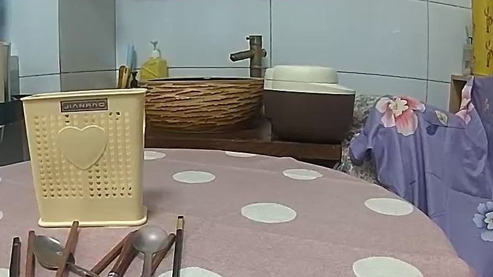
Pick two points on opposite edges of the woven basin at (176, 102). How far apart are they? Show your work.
Physical size ~ 13.8 cm
Edges: (203, 78), (203, 130)
Size in the image = 130 - 78 = 52 px
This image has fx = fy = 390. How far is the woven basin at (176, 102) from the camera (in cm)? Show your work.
Depth = focal length * physical size / size in the image = 390 * 13.8 / 52 = 103.5 cm
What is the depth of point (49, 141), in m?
0.416
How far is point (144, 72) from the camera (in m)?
1.357
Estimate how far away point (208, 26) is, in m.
1.341
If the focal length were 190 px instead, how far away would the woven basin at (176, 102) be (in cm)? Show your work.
Depth = focal length * physical size / size in the image = 190 * 13.8 / 52 = 50.4 cm
